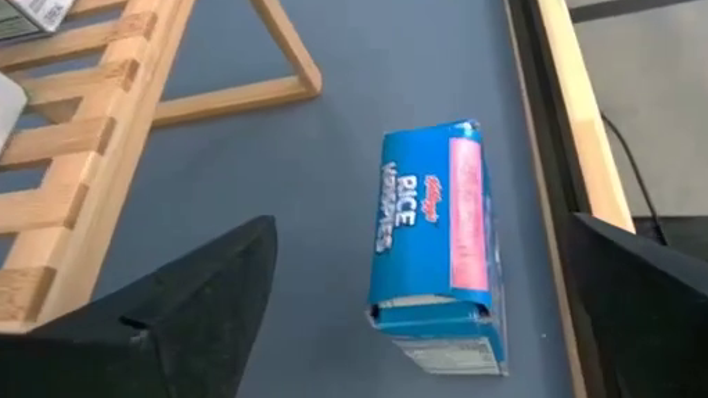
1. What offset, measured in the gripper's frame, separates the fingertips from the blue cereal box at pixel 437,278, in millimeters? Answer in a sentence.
Reaching the blue cereal box at pixel 437,278 means the fingers travel 4 mm right, 25 mm down and 20 mm forward.
